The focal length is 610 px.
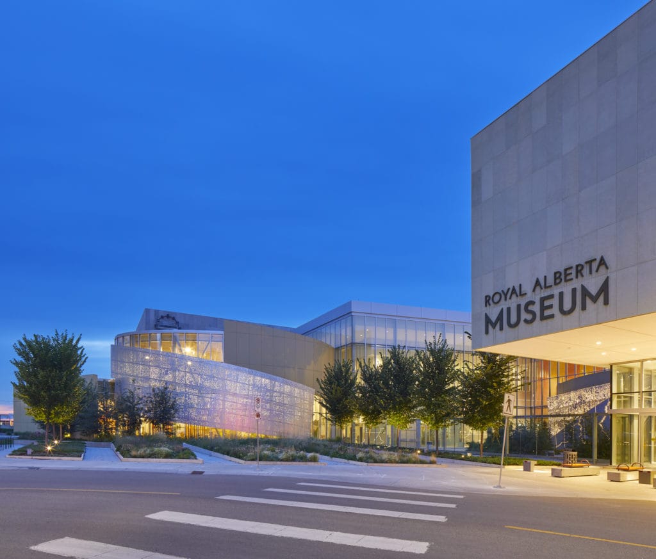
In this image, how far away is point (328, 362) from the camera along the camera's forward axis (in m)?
61.5

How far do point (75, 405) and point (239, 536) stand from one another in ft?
89.1

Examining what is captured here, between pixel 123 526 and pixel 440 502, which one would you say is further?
pixel 440 502

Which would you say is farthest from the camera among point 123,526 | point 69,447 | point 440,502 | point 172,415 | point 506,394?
point 172,415

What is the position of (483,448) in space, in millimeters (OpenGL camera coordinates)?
(9831, -10659, -38719)

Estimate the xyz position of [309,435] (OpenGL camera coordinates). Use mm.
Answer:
(-1564, -13389, -52625)

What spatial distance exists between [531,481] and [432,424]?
13.1 metres

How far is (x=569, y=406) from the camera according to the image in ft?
119

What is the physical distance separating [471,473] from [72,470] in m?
15.8

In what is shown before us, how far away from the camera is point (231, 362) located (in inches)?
2167

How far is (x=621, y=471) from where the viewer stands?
23.7 metres

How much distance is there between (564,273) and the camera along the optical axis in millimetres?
21031

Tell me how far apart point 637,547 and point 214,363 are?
137 ft

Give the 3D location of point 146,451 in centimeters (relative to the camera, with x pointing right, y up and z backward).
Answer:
(-867, -819, -2931)

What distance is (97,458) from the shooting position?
30766mm

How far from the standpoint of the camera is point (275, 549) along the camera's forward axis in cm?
977

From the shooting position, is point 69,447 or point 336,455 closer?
point 336,455

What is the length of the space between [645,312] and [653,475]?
8.60 m

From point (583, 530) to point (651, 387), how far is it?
18.0 metres

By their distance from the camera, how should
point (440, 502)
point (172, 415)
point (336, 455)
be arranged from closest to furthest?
1. point (440, 502)
2. point (336, 455)
3. point (172, 415)

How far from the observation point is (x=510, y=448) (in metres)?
36.9

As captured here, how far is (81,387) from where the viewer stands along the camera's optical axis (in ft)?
116

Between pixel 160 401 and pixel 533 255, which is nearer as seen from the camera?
pixel 533 255
